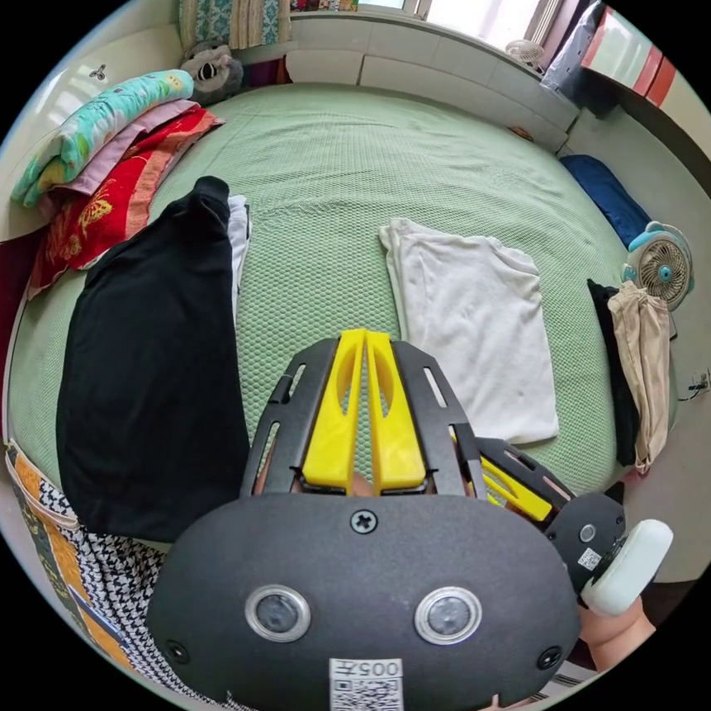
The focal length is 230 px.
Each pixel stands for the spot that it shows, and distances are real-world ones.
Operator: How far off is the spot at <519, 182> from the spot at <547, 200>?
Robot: ~10.9 cm
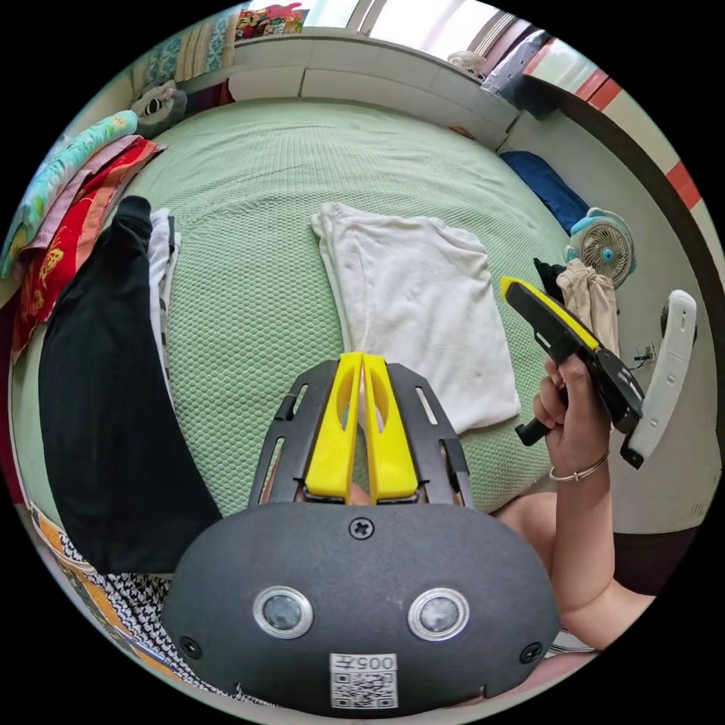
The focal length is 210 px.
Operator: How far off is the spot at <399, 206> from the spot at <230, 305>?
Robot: ~30.9 cm
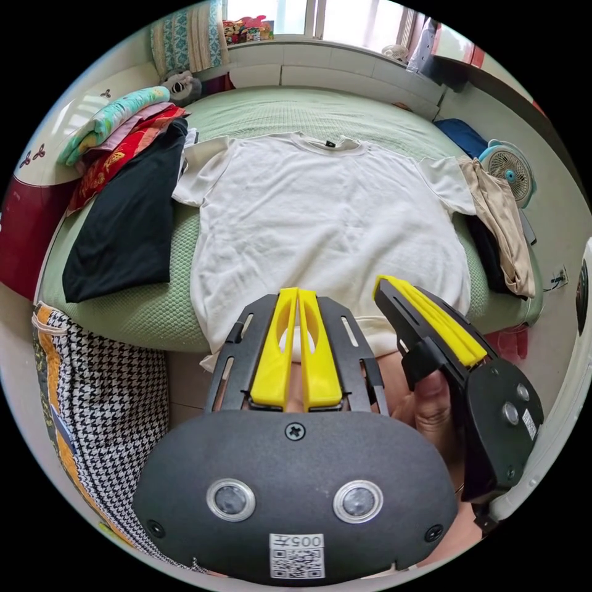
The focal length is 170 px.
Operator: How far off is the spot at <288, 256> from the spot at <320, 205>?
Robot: ~11.2 cm
